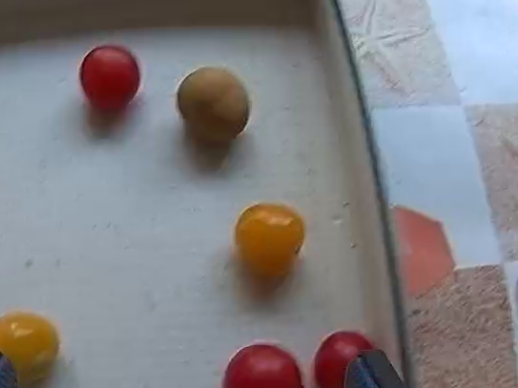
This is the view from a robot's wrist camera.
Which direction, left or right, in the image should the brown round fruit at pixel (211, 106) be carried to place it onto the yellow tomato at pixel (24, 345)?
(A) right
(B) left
(B) left
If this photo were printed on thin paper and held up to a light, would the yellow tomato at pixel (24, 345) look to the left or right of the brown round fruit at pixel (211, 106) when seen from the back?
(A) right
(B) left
(A) right
